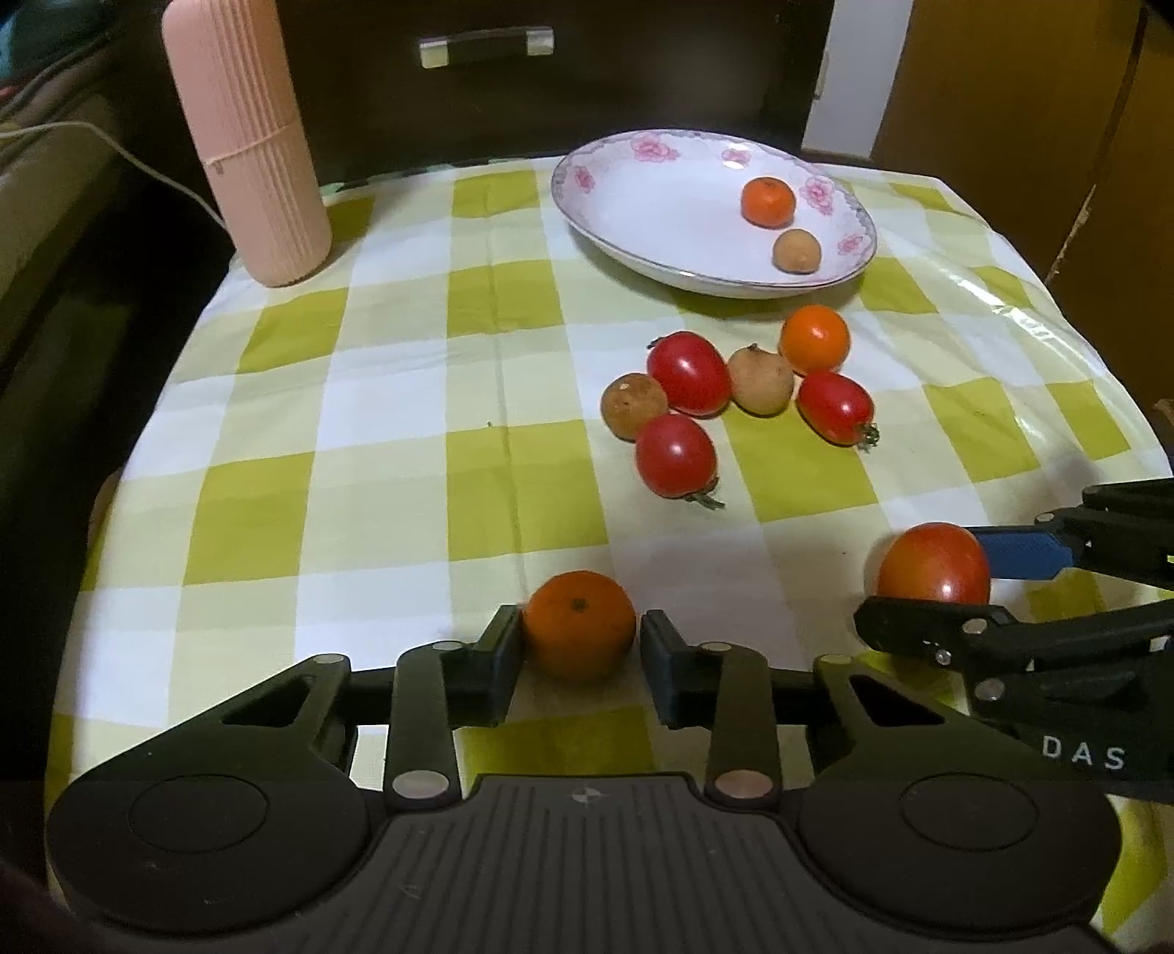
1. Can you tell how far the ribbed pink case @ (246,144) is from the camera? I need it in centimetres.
19.1 centimetres
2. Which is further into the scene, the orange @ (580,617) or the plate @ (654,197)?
The plate
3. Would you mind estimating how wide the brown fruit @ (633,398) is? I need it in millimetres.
25 millimetres
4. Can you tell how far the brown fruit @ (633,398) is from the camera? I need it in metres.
0.198 metres
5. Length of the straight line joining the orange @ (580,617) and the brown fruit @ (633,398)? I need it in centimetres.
9.0 centimetres
